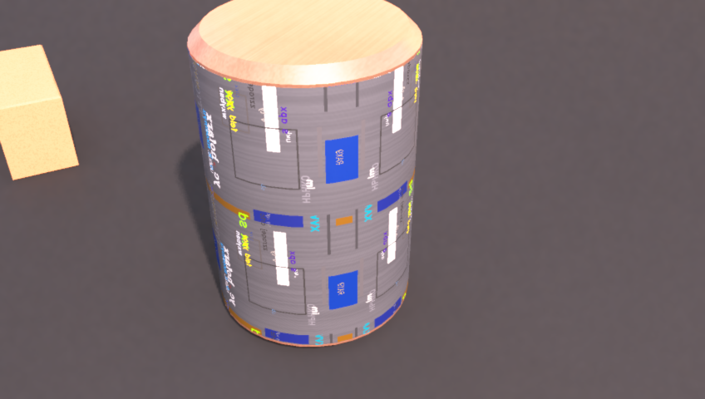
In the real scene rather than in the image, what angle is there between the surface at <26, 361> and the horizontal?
approximately 0°
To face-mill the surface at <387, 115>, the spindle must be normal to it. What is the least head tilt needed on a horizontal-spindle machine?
approximately 0°
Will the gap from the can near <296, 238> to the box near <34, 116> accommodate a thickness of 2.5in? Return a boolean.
true
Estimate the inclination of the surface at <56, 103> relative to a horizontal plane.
approximately 89°
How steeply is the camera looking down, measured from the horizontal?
approximately 34°
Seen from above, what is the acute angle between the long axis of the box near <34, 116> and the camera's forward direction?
approximately 27°
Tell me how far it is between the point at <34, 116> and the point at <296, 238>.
approximately 7.2in
